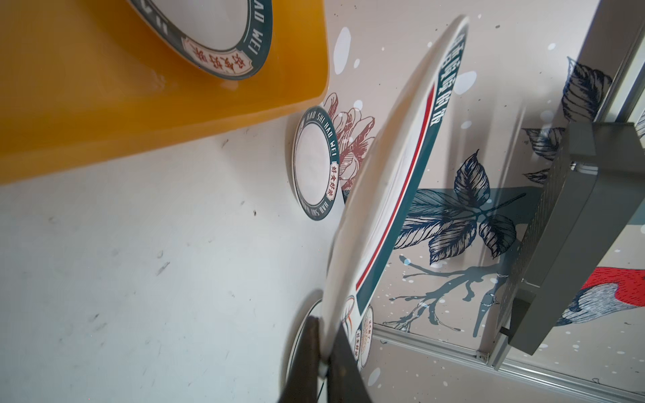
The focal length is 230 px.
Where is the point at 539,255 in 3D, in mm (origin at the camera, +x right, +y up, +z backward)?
(303, -77, -314)

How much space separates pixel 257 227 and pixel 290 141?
13.1cm

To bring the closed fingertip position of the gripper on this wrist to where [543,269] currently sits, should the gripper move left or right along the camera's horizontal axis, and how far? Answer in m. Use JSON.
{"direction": "right", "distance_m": 0.317}

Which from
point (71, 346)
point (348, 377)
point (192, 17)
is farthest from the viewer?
point (192, 17)

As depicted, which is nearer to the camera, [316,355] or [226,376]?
[316,355]

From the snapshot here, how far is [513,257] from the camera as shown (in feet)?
1.731

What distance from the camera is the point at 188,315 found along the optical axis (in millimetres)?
199

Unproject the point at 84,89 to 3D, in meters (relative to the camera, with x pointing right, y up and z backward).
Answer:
(-0.135, 0.057, -0.129)

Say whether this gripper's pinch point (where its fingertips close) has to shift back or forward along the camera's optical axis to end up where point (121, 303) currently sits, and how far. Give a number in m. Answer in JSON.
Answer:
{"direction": "forward", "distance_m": 0.060}

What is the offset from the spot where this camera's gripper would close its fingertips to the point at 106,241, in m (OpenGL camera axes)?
(-0.137, 0.024, -0.051)

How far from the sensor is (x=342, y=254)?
0.278 feet

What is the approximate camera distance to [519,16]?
0.298 metres

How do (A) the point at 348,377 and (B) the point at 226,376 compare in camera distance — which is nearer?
(A) the point at 348,377

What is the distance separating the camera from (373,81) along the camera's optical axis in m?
0.401

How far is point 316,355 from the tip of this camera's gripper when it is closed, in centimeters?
2.2

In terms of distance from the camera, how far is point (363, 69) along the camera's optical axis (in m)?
0.395

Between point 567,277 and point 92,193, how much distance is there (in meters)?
0.517

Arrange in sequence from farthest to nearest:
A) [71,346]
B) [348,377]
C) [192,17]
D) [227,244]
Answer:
[227,244]
[192,17]
[71,346]
[348,377]

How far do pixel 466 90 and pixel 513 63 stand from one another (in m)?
0.062

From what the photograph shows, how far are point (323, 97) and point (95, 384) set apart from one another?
286mm

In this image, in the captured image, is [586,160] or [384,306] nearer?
[586,160]

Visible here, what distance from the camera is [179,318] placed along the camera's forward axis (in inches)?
7.54

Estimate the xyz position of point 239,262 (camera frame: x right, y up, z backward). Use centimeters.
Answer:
(-9.1, -6.9, -25.1)

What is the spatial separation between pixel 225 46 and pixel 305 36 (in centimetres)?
9.8

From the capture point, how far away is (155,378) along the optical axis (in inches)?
6.90

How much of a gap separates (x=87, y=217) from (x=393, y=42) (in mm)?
415

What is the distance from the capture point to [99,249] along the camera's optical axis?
142mm
